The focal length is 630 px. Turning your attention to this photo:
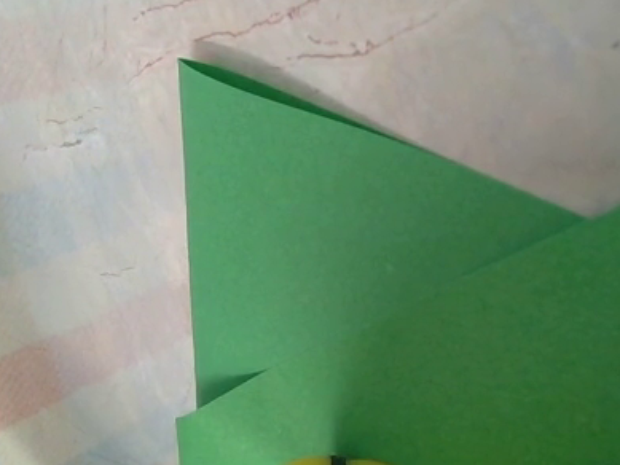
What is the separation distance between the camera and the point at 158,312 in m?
0.12

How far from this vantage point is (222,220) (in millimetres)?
90

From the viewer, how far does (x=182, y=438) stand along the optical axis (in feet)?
0.40

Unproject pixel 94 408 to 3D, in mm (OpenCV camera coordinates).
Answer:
(-58, 47, 168)

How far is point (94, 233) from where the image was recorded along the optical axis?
0.13 metres

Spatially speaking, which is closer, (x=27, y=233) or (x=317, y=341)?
(x=317, y=341)

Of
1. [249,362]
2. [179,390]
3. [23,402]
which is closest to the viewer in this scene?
[249,362]

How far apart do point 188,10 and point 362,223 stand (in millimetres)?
37

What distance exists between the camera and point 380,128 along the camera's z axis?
67 millimetres

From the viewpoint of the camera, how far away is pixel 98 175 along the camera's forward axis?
0.388ft

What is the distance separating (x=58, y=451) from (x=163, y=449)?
0.296ft

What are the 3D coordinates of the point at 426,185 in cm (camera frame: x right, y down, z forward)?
(1.2, -0.5, 6.4)

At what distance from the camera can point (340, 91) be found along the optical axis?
6.9 centimetres

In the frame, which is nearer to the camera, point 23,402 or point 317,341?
point 317,341

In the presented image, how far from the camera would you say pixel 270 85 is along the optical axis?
0.08 meters

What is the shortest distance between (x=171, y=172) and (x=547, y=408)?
65 millimetres

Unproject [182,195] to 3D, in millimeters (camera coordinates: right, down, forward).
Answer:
(-20, -6, 99)

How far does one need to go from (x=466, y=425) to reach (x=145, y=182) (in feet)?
0.21

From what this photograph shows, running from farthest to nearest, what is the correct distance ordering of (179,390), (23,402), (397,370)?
(23,402), (179,390), (397,370)

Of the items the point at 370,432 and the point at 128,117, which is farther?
the point at 128,117

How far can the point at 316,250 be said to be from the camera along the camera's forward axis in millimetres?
78
